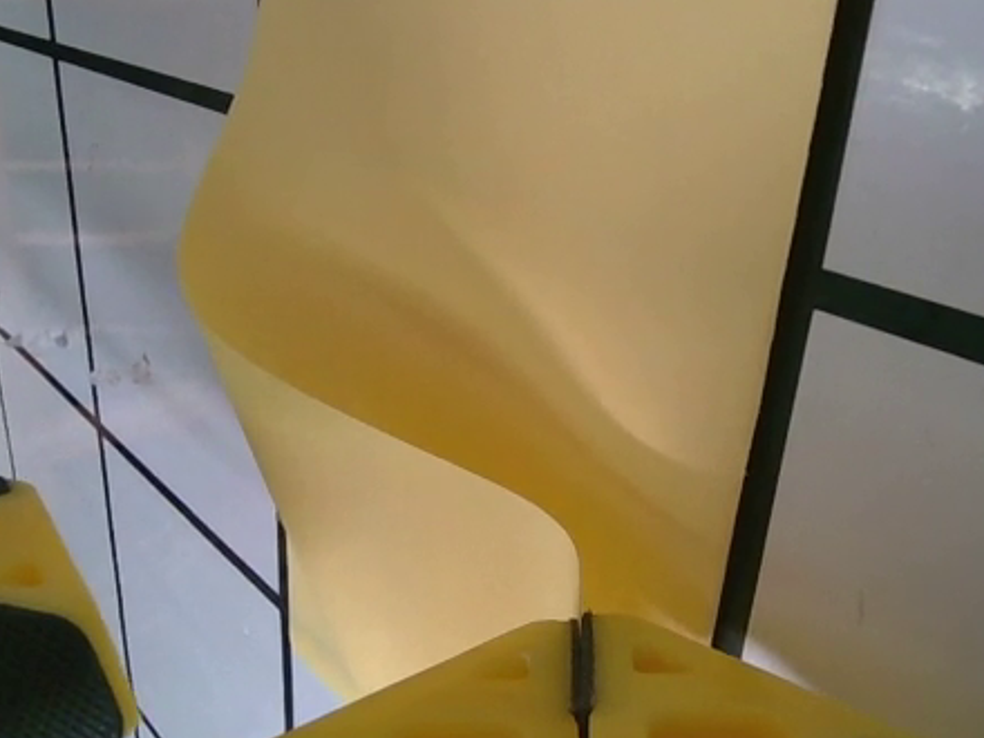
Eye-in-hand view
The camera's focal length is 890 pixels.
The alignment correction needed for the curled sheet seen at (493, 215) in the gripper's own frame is 11mm left and 37mm up.
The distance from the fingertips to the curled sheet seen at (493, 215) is 55mm.
